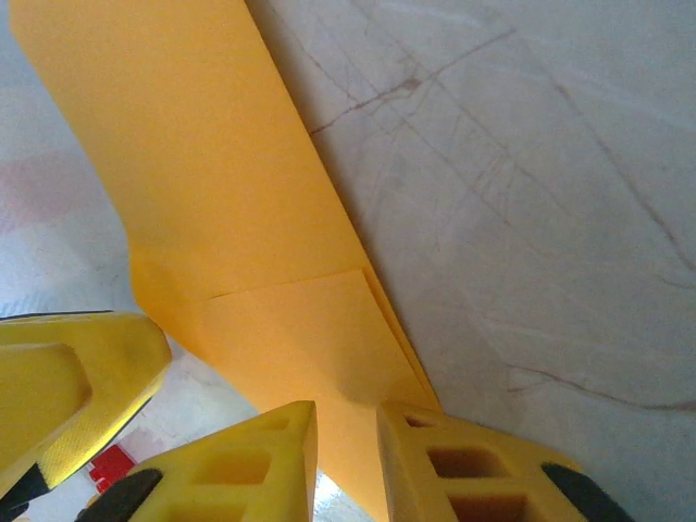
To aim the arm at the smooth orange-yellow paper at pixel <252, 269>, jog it 0.9 inches to the left and 1.1 inches up.
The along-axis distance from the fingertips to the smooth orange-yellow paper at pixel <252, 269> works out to 0.7 inches.
